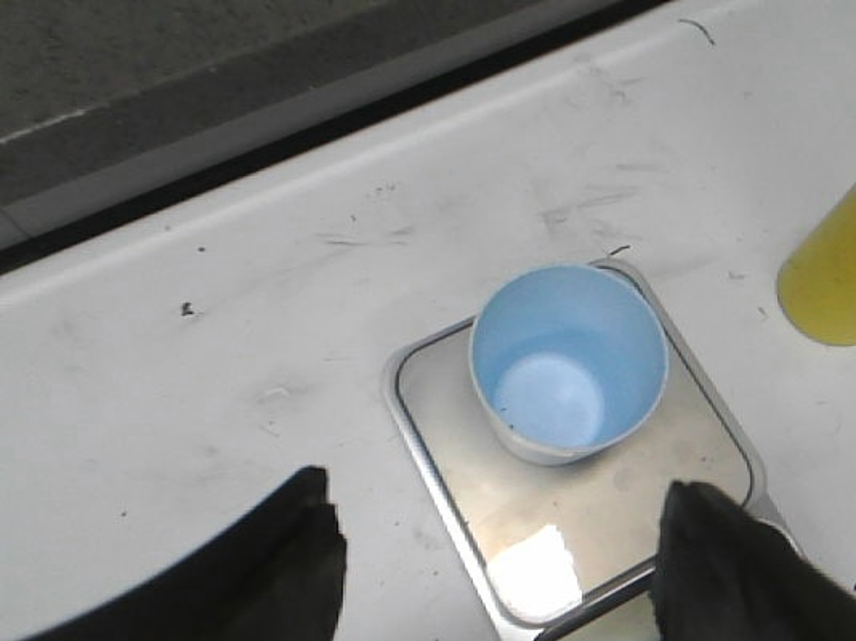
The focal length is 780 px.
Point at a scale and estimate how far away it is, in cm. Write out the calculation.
Location: (557, 544)
Edges: (462, 560), (737, 427)
Span in the image = √((737 − 462)² + (560 − 427)²) = 305 px
Actual span ≈ 14.5 cm
Distance = focal length × actual span ÷ span in the image = 780 × 14.5 ÷ 305 = 37.1 cm
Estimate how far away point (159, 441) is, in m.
0.39
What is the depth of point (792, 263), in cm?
42.9
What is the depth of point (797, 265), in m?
0.42
